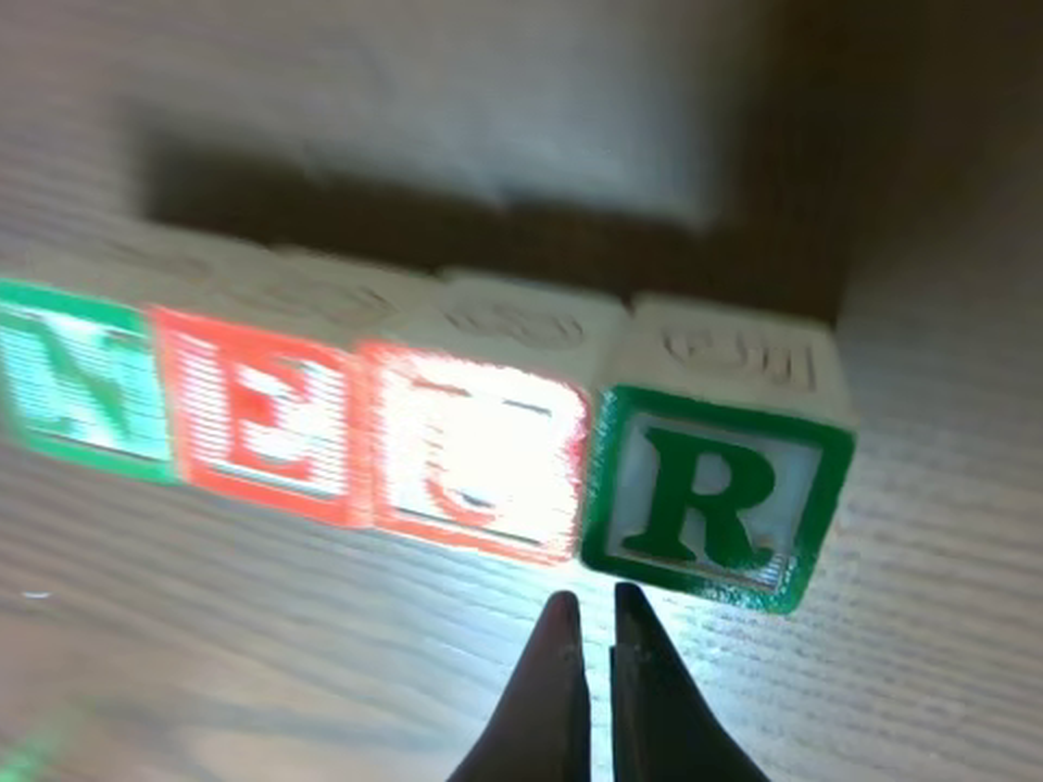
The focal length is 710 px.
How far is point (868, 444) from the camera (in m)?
0.112
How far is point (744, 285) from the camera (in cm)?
10.5
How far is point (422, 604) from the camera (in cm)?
15.1
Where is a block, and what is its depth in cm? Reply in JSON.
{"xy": [724, 437], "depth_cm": 8.2}
